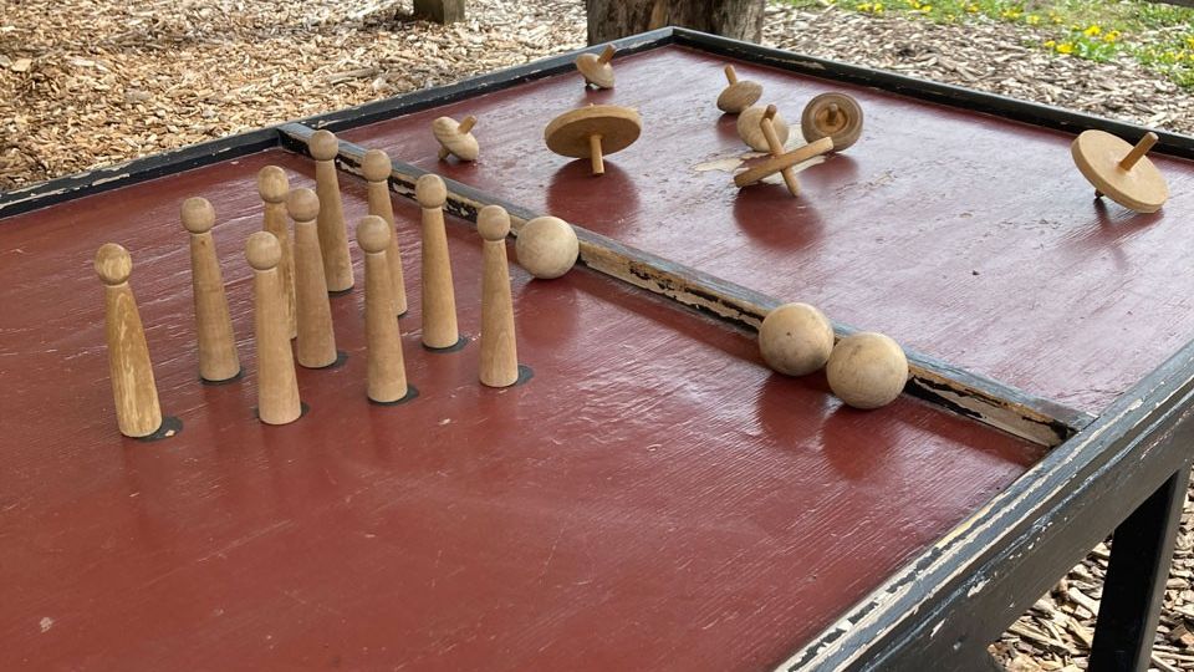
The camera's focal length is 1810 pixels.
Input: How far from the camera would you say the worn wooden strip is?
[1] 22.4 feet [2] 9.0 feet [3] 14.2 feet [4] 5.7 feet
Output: 4
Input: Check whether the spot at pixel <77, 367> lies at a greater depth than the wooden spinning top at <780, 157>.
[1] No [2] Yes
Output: 1
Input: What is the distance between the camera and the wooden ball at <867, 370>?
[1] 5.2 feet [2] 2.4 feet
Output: 1
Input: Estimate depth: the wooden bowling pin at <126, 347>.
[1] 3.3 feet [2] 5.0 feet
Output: 2
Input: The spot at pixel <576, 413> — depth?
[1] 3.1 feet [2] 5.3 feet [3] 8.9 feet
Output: 2
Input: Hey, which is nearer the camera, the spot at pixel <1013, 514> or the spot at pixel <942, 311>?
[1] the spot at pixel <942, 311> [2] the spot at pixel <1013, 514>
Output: 2
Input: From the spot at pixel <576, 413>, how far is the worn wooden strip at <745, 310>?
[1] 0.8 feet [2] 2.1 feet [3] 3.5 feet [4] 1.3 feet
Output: 1
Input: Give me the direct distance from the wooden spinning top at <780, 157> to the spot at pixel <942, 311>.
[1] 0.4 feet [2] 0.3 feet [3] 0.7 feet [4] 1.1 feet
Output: 4
